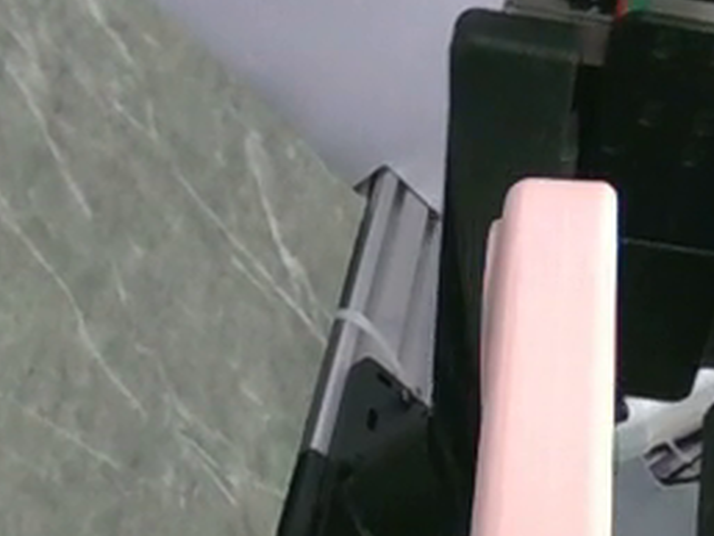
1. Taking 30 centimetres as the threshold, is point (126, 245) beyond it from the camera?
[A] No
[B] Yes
B
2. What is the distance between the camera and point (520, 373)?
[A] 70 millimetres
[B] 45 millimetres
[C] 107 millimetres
C
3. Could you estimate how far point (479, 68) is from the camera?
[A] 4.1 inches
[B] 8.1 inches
B
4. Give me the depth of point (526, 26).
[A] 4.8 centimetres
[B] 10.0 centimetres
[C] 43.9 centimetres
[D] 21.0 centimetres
D
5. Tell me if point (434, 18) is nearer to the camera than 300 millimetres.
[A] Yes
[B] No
B
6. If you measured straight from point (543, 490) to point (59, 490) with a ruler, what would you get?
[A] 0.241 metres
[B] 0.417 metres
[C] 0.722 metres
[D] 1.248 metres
B
